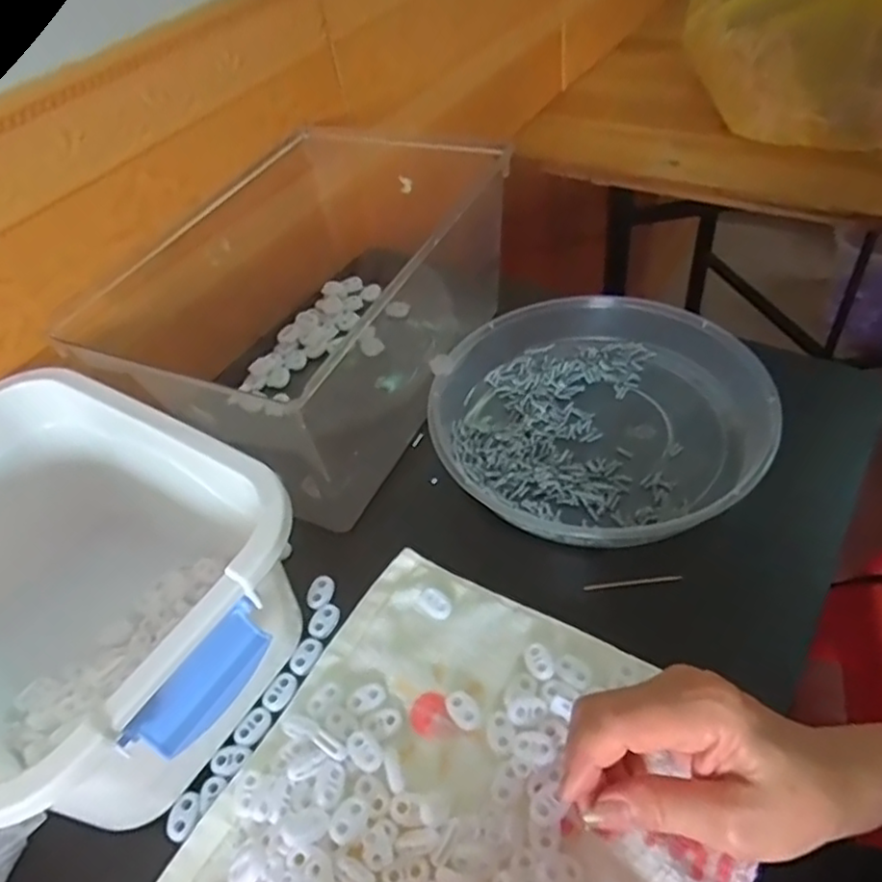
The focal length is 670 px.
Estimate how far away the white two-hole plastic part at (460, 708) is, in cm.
36.4
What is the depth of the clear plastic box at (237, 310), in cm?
53.7
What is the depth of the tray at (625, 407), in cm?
48.2
